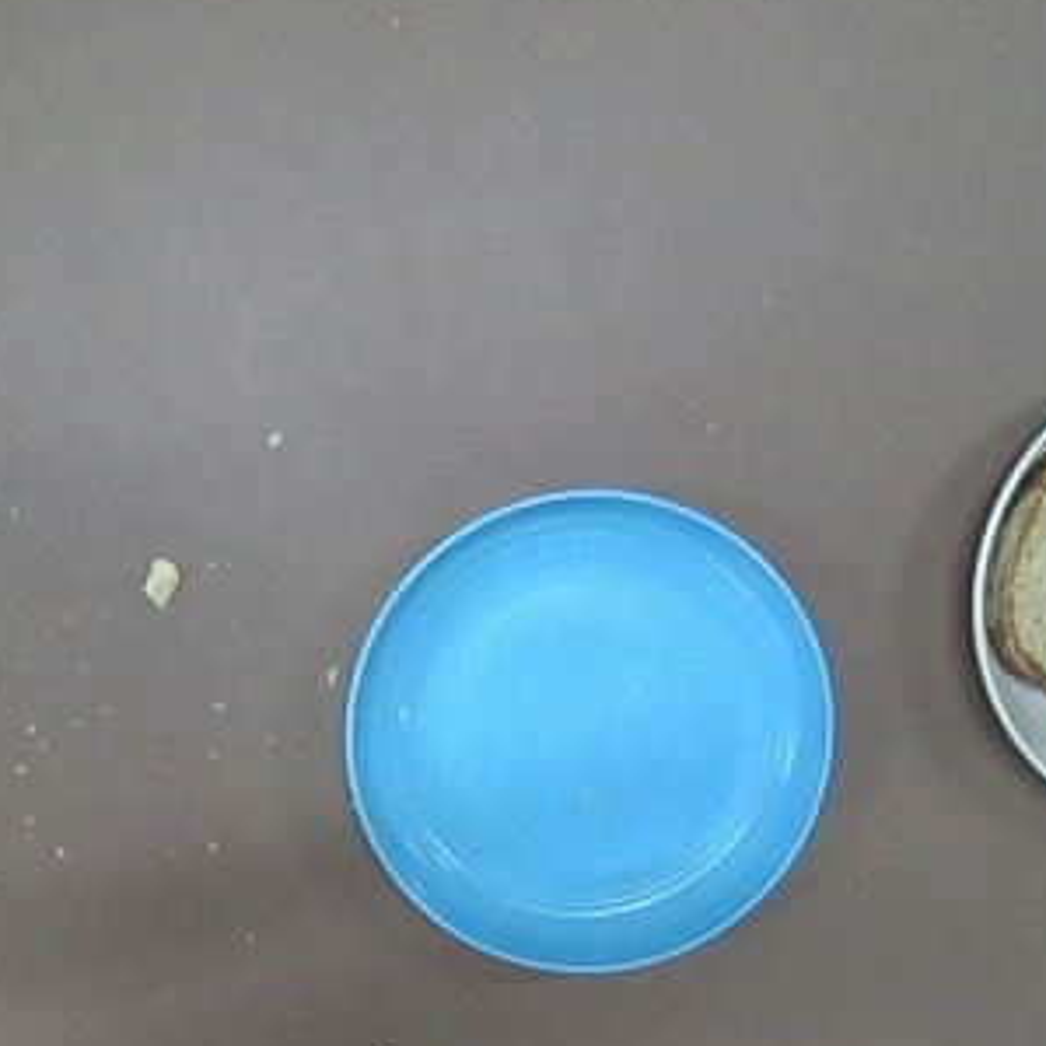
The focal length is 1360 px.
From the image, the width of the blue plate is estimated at 20 cm.
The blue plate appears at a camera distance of 57 cm.
